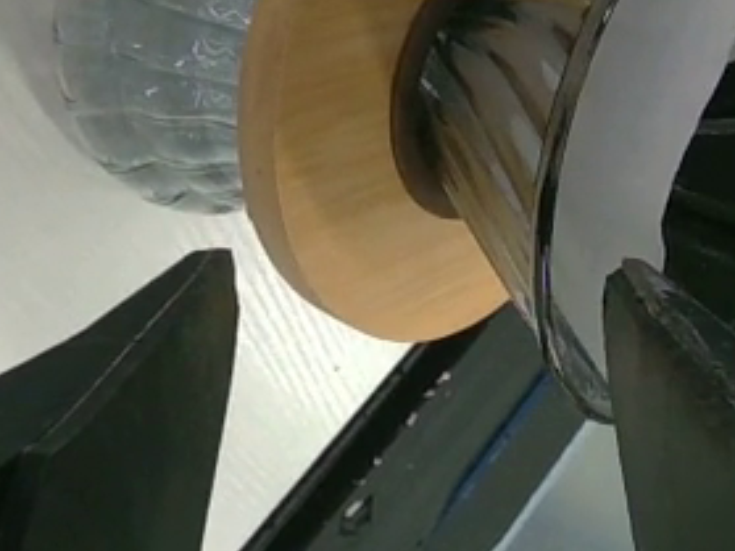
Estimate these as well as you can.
What's the depth of the dripper at pixel (567, 125) in this frame (centimetres)?
=> 15.2 centimeters.
distance from camera to pixel (512, 373) (centimetres)?
=> 47.9 centimeters.
Taking 94 centimeters as the threshold, is pixel (459, 380) beyond it from the camera? (yes/no)
=> No.
the depth at pixel (109, 154) (centimetres)?
=> 27.4 centimeters.
Please give distance of pixel (459, 380) from pixel (109, 154). I need it in centimetres.
=> 22.2 centimeters.
closest to cam between pixel (201, 156) and pixel (320, 452)?
=> Pixel (201, 156).
Give me the depth of pixel (35, 175). I need it in centimetres.
=> 27.3 centimeters.
